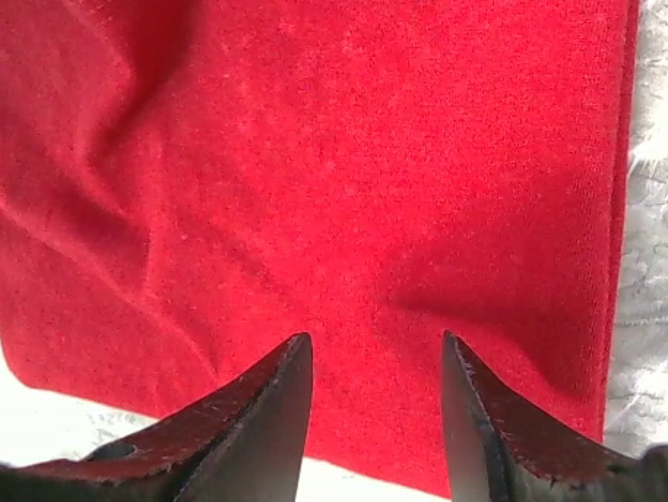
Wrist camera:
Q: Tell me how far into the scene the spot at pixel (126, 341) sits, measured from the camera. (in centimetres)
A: 23.4 cm
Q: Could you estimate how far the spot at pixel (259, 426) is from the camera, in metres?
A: 0.096 m
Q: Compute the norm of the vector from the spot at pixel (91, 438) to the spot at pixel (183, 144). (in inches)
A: 8.6 in
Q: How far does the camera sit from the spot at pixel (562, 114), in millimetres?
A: 128 mm
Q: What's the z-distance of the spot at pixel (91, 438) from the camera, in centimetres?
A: 32.7 cm
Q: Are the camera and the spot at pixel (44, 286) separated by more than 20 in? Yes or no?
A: no
